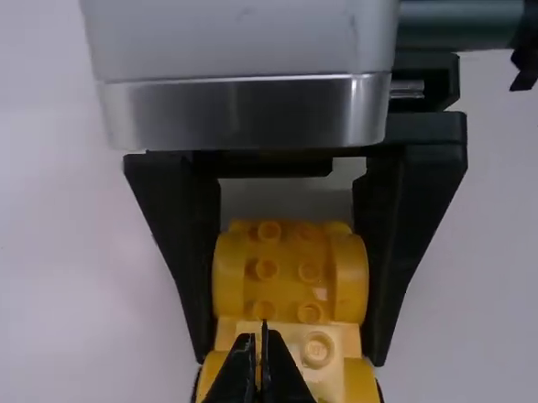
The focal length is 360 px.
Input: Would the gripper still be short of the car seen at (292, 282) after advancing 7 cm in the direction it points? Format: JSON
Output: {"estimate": false}
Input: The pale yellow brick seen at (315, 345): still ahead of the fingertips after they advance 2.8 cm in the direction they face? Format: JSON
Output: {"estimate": false}
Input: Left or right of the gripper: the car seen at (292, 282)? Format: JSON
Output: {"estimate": "right"}
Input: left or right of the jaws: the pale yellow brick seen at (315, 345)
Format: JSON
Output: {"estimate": "right"}
